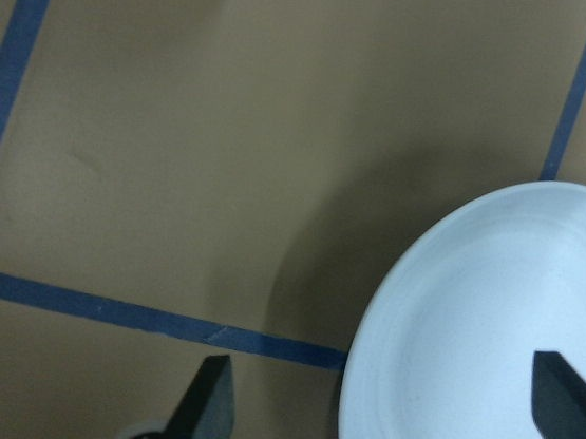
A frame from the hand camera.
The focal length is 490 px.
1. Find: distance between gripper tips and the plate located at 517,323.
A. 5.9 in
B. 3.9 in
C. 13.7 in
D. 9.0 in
A
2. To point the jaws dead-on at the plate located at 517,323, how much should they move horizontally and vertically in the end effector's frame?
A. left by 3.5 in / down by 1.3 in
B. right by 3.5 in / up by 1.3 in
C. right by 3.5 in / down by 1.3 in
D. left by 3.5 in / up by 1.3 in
C
